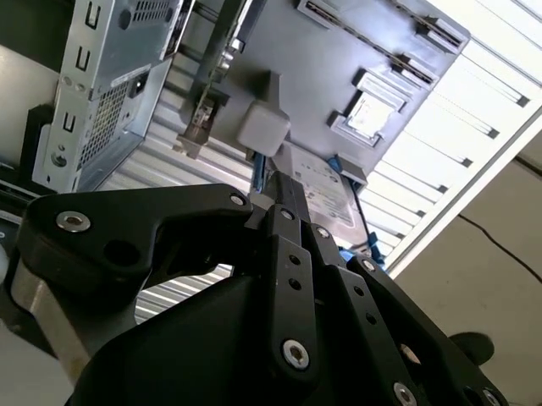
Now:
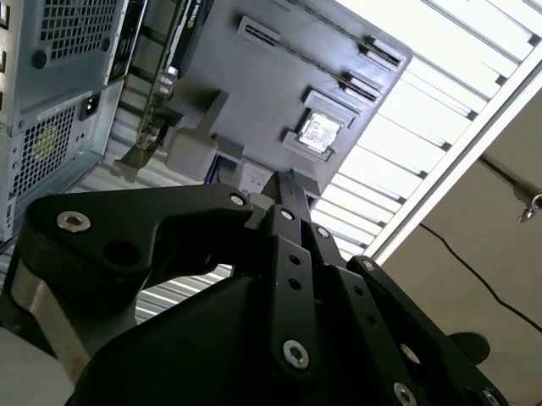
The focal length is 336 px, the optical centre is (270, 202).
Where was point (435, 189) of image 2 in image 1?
[477, 179]
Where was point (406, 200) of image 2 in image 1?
[447, 188]
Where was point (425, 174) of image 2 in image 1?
[469, 162]
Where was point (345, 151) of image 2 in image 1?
[392, 138]
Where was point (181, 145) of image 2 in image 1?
[257, 117]
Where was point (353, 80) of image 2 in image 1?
[411, 62]
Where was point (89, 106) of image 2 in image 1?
[138, 84]
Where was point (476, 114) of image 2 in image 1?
[527, 100]
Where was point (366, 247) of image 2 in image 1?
[402, 237]
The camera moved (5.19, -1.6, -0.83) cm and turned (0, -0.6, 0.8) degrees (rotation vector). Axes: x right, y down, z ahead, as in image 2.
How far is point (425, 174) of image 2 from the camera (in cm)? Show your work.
In image 1: (469, 162)
Lens distortion: small
Without the rotation = (469, 162) rotated by (0, 0.6, -0.8) degrees = (473, 159)
Shift in x = 473 − 425 = 48 px
Pixels from centre = 473 − 270 = 203 px
Depth = (focal length × move right − pixels from centre × move ahead) / shift = (336 × 5.19 − 203 × (-0.83)) / 48 = (1743.84 − (-168.49)) / 48 = 1912.33 / 48 = 39.8 cm
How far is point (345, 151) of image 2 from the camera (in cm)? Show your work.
In image 1: (392, 138)
Lens distortion: small
Without the rotation = (392, 138) rotated by (0, 0.6, -0.8) degrees = (395, 136)
Shift in x = 395 − 345 = 50 px
Pixels from centre = 395 − 270 = 125 px
Depth = (focal length × move right − pixels from centre × move ahead) / shift = (336 × 5.19 − 125 × (-0.83)) / 50 = (1743.84 − (-103.75)) / 50 = 1847.59 / 50 = 37.0 cm
